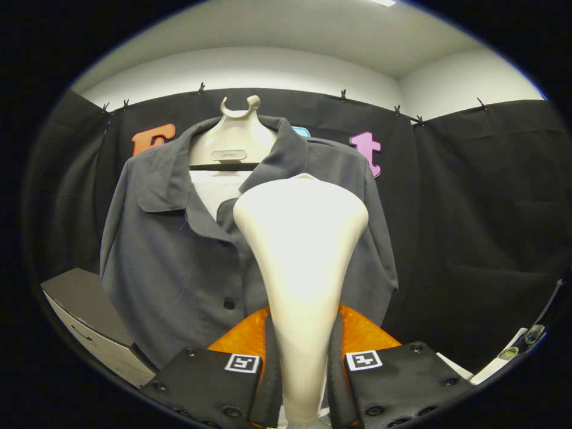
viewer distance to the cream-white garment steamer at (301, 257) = 11 cm
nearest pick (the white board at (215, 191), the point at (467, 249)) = the white board at (215, 191)
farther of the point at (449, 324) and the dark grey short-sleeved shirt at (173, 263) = the point at (449, 324)
